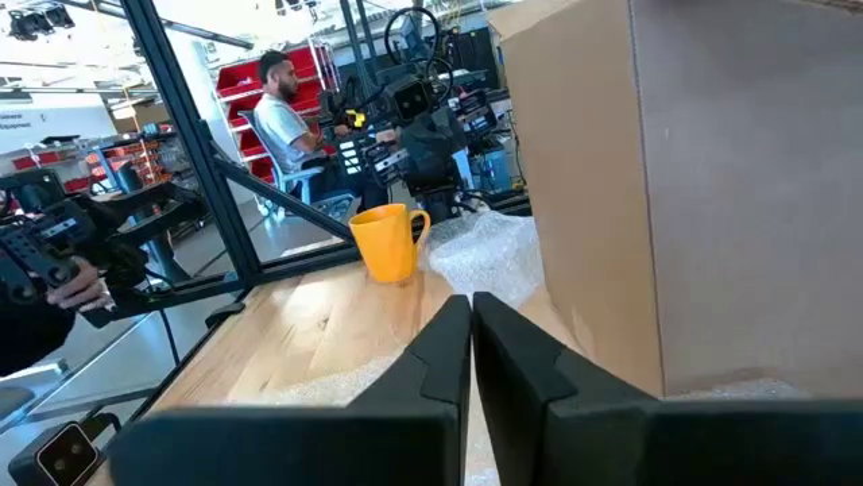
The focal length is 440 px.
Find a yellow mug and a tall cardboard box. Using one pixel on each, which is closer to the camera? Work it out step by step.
Yellow mug: at (382, 231), depth ≈ 60.3 cm
Tall cardboard box: at (688, 100), depth ≈ 17.5 cm
Compare the depths: 17.5 < 60.3
Closer: tall cardboard box
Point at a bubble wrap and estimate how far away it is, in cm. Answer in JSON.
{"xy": [480, 250], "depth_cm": 59.8}
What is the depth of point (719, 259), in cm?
19.9
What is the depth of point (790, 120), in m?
0.178
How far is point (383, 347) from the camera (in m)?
0.477
